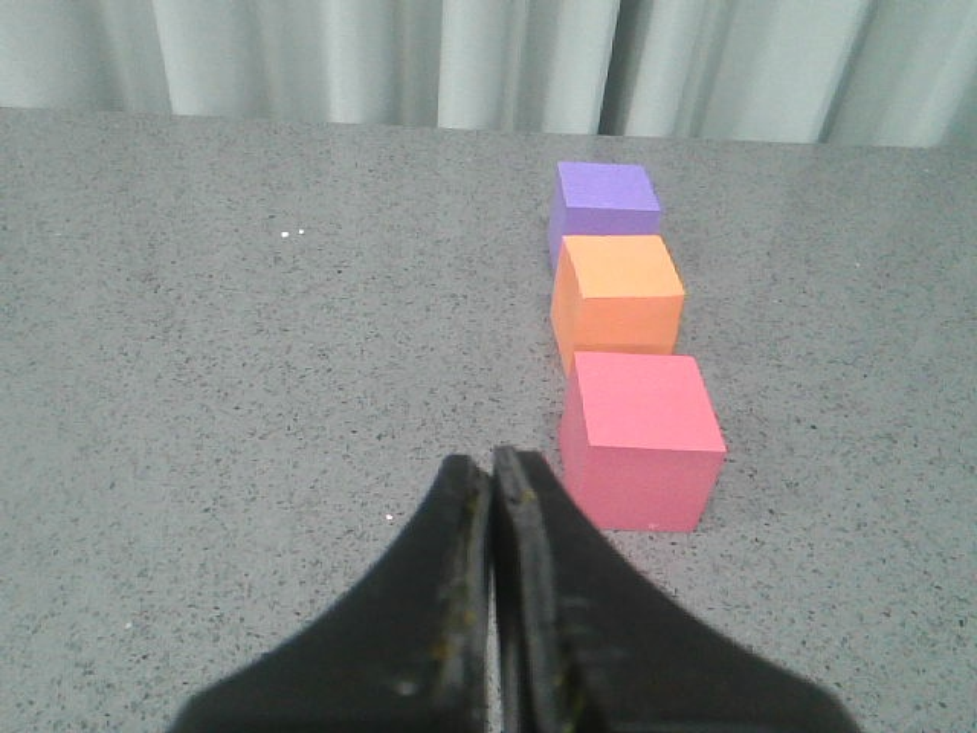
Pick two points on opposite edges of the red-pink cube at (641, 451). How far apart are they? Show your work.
Real size ≈ 8.2 cm
Opposite edges: (638, 528), (647, 354)
Size in the image = sqrt((647 - 638)^2 + (528 - 354)^2) = 174 px
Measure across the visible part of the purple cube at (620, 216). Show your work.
Real size ≈ 7.1 cm
Opposite edges: (551, 216), (660, 216)
Size in the image = 660 - 551 = 109 px
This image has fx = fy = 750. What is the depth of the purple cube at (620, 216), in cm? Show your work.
Distance = focal length * real size / size in the image = 750 * 7.1 / 109 = 48.9 cm
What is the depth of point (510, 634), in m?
0.097
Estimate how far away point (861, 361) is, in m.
0.463
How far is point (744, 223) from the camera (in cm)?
57.8
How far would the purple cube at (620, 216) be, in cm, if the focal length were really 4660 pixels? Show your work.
Distance = focal length * real size / size in the image = 4660 * 7.1 / 109 = 303.5 cm
